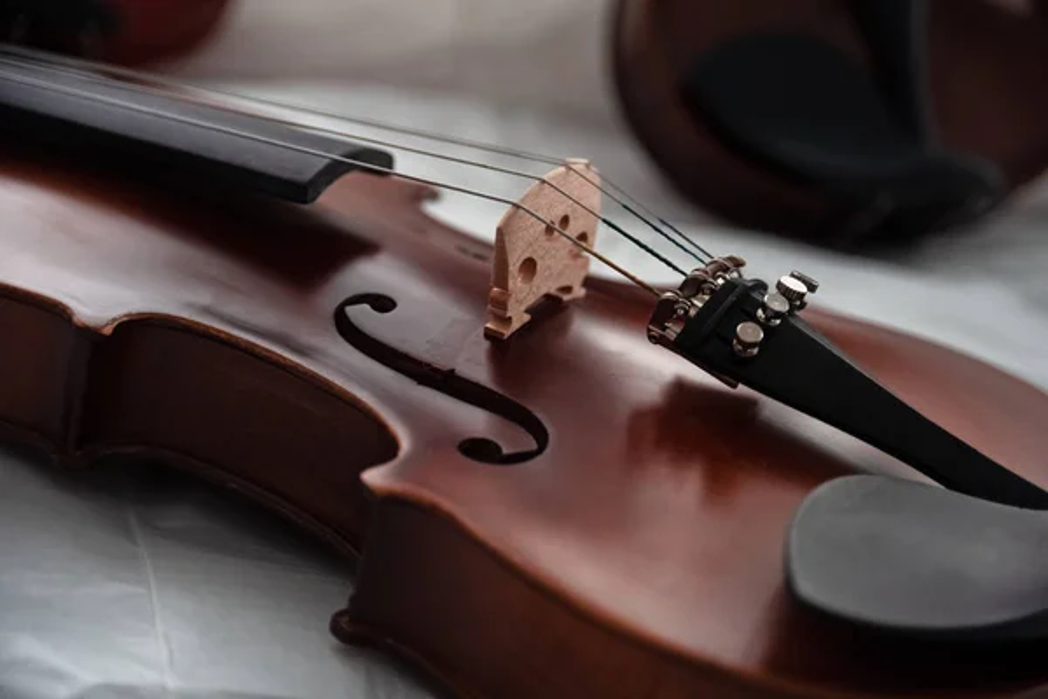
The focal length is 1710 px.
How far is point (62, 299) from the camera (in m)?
0.35
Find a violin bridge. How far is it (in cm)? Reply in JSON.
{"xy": [544, 247], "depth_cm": 36.2}
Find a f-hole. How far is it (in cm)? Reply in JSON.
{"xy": [444, 385], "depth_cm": 33.8}
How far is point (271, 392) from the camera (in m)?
0.34
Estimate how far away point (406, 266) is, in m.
0.38
